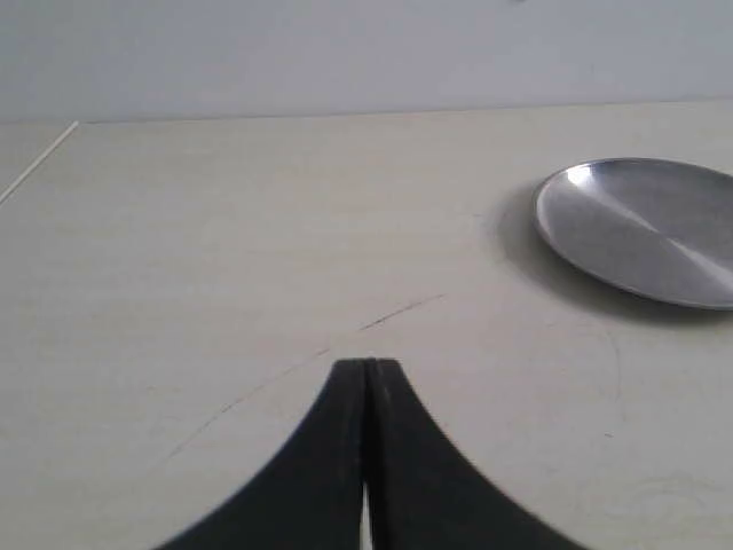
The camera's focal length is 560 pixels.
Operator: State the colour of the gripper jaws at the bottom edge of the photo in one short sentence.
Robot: The gripper jaws are black.
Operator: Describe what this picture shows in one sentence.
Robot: A dark gripper points across a pale, scuffed tabletop with a round, silver metal plate or lid resting on its right side.
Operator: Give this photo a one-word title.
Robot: Tabletop
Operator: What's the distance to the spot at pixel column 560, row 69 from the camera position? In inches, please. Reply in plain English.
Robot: About 25.3in.
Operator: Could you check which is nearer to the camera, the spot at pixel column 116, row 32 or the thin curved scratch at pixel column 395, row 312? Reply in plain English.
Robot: The thin curved scratch at pixel column 395, row 312 is closer to the camera.
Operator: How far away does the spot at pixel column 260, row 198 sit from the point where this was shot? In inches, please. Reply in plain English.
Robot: That's 20.5in.
